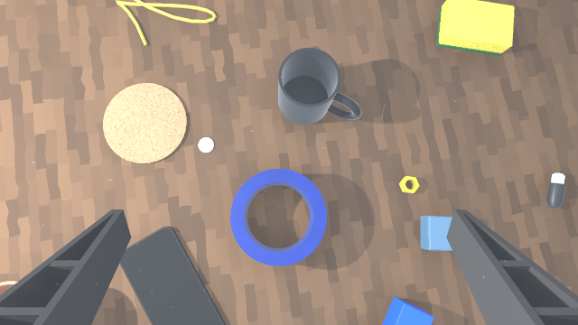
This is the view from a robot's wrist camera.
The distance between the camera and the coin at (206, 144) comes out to 46 centimeters.
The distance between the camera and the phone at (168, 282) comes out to 43 centimeters.
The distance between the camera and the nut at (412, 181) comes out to 46 centimeters.
